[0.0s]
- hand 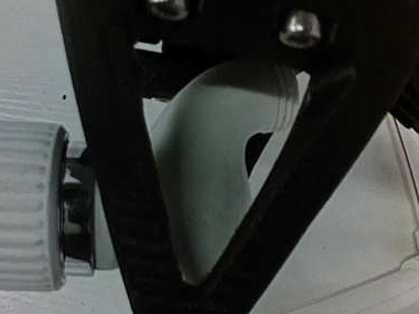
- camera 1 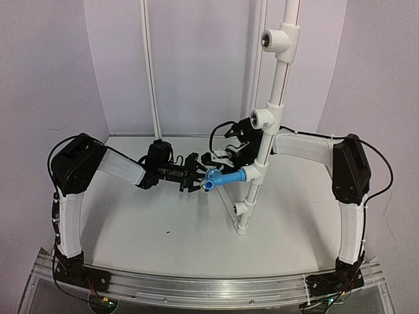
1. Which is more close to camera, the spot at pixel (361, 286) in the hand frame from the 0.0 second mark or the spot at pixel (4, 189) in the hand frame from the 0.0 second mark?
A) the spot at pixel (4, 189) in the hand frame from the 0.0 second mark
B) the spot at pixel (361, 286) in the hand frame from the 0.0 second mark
A
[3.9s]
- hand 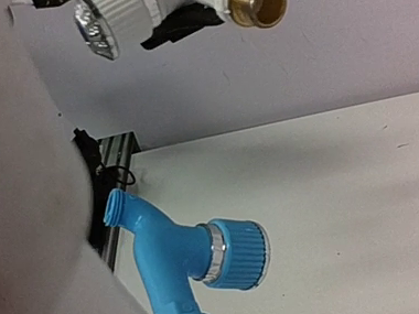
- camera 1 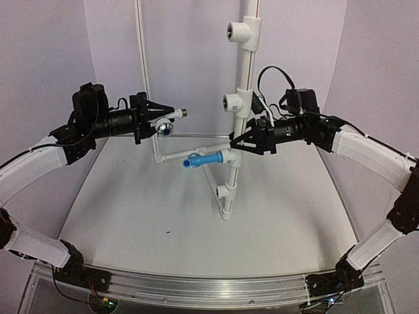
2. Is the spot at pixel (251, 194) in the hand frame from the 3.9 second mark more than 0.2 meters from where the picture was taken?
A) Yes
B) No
A
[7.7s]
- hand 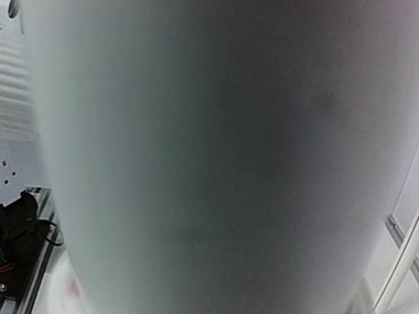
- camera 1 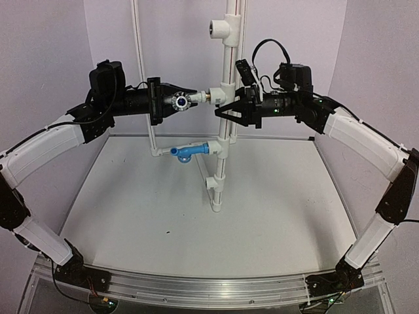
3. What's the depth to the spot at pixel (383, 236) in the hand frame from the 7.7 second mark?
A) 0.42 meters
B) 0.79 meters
B
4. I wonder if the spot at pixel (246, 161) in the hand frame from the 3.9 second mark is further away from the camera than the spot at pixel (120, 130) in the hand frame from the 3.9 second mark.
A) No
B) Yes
A
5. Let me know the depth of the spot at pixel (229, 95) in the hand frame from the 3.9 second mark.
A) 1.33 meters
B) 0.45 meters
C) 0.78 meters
C
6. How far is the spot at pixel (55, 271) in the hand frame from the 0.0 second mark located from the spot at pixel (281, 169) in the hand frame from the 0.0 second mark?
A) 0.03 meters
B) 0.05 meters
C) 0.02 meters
B
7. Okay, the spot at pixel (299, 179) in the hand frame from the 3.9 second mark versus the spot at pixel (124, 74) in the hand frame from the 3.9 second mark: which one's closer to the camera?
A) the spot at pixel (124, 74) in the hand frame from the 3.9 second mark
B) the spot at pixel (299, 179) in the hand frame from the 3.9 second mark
B
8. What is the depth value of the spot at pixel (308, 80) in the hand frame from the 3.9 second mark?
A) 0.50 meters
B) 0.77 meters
B
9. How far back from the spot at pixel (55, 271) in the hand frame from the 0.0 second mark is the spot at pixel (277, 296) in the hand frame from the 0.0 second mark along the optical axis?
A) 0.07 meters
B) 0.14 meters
B
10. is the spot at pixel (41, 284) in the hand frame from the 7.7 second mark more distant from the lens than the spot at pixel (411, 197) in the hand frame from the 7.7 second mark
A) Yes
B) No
B
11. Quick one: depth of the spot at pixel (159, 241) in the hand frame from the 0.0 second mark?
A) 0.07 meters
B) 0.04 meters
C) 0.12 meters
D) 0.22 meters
A
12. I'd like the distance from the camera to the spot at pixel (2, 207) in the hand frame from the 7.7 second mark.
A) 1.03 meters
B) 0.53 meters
B
